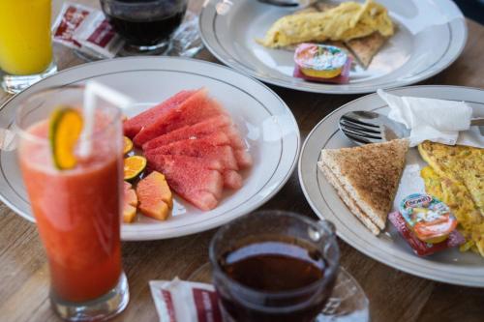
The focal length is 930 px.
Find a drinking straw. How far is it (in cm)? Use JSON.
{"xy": [91, 109], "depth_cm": 52.8}
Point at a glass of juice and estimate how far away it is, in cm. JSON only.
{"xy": [76, 203], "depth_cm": 56.3}
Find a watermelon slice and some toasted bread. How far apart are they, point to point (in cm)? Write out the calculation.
Watermelon slice: pixel (203, 149), depth ≈ 76.8 cm
Toasted bread: pixel (368, 176), depth ≈ 74.1 cm
Gap in the image plane ≈ 13.5 cm
Depth gap = 76.8 - 74.1 = 2.7 cm
Total distance = √(gap in the image plane² + depth gap²) = √(13.5² + 2.7²) = 13.8 cm
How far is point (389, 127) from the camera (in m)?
0.813
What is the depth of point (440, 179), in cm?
74.9
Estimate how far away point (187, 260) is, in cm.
67.7
